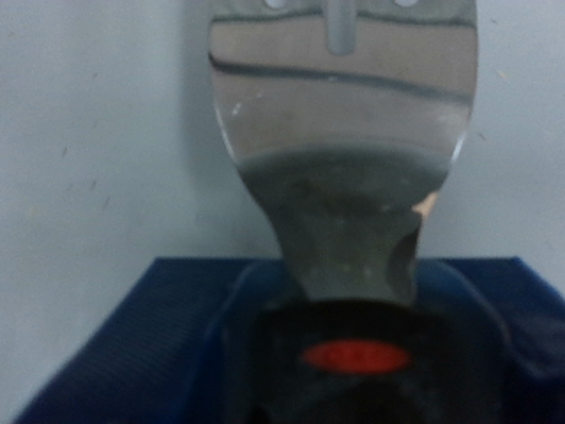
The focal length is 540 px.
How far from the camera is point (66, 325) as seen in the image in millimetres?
108

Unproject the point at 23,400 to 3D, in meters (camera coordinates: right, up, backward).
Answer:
(-0.051, -0.036, -0.103)

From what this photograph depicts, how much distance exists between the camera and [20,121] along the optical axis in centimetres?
12.4

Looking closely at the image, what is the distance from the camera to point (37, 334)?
0.107 m

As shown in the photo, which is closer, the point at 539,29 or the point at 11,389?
the point at 11,389

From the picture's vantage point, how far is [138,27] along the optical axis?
133 mm

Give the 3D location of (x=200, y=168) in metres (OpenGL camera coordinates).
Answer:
(-0.020, 0.009, -0.119)

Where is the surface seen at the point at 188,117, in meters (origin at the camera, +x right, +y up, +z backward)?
(-0.024, 0.021, -0.124)

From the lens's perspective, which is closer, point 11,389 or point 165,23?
point 11,389

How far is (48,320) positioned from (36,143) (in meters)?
0.040

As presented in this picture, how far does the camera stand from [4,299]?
0.359ft

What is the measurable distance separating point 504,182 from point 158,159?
0.077m

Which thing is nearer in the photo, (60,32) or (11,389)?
(11,389)

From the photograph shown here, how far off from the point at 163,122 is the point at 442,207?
0.065 meters

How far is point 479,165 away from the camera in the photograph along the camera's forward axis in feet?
0.397

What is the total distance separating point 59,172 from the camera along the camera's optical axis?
11.9cm

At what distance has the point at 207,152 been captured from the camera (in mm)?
120

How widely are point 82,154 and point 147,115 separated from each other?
1.7 cm

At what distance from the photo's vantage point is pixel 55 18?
0.439 ft

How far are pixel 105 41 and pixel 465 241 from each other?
96 mm

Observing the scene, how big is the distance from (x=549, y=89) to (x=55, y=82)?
0.116 m
